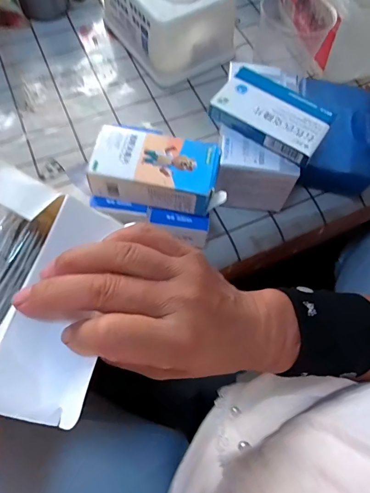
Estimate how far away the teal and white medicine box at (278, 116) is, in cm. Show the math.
Opposite edges: (220, 89), (320, 143)
Physical size ~ 10.3 cm
Size in the image = sqrt((320 - 220)**2 + (143 - 89)**2) = 114 px
Focal length ~ 360 px
Depth = focal length * physical size / size in the image = 360 * 10.3 / 114 = 32.5 cm
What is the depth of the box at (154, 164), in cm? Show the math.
Opposite edges: (91, 158), (216, 181)
Physical size ~ 11.3 cm
Size in the image = sqrt((216 - 91)**2 + (181 - 158)**2) = 127 px
Depth = focal length * physical size / size in the image = 360 * 11.3 / 127 = 32.0 cm
